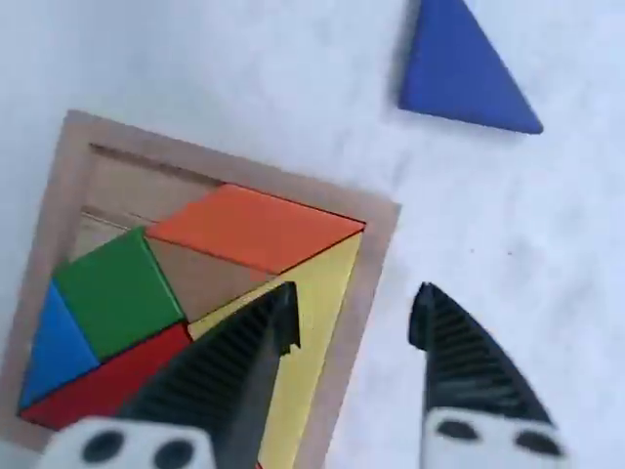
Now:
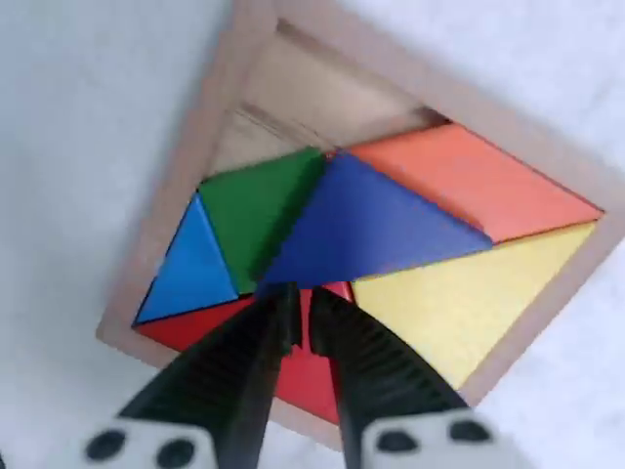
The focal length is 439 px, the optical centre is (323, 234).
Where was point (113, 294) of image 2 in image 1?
[3, 384]
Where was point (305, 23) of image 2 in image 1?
[108, 143]
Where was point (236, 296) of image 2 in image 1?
[99, 363]
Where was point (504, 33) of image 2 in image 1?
[254, 119]
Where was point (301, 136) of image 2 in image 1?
[130, 222]
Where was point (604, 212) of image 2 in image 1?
[365, 222]
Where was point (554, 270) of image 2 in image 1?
[347, 279]
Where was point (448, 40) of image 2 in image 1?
[217, 132]
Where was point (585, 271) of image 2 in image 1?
[373, 274]
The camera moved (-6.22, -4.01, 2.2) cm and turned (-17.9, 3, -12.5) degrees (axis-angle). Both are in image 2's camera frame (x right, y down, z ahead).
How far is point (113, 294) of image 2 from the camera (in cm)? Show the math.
Match in image 1: (3, 384)
Lens distortion: small
With the camera's turn undone = (3, 384) rotated by (17.9, -3, 12.5) degrees = (-33, 171)
Parallax in x = -33 − 113 = -146 px
Pixels from centre = -33 − 323 = -356 px
Depth = (focal length × move right − pixels from centre × move ahead) ÷ parallax = (439 × (-6.22) − (-356) × 2.2) ÷ (-146) = (-2730.58 − (-783.2)) ÷ (-146) = -1947.38 ÷ (-146) = 13.3 cm
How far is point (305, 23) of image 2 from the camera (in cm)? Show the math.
Match in image 1: (108, 143)
Lens distortion: small
With the camera's turn undone = (108, 143) rotated by (17.9, -3, 12.5) degrees = (90, -79)
Parallax in x = 90 − 305 = -215 px
Pixels from centre = 90 − 323 = -233 px
Depth = (focal length × move right − pixels from centre × move ahead) ÷ parallax = (439 × (-6.22) − (-233) × 2.2) ÷ (-215) = (-2730.58 − (-512.6)) ÷ (-215) = -2217.98 ÷ (-215) = 10.3 cm
